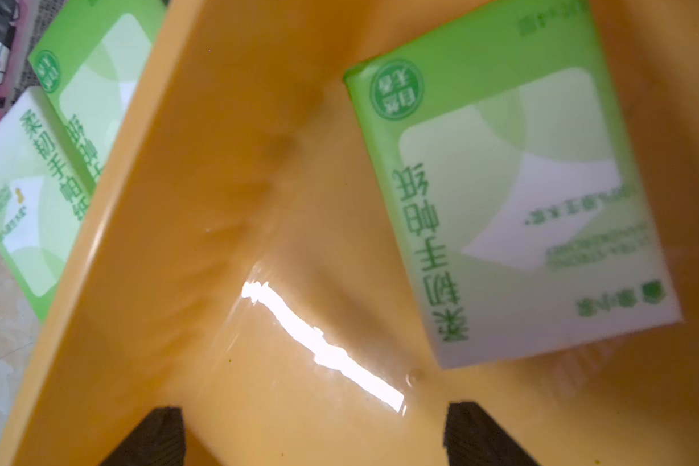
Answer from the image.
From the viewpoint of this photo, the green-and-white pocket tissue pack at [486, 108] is 0.084 meters away.
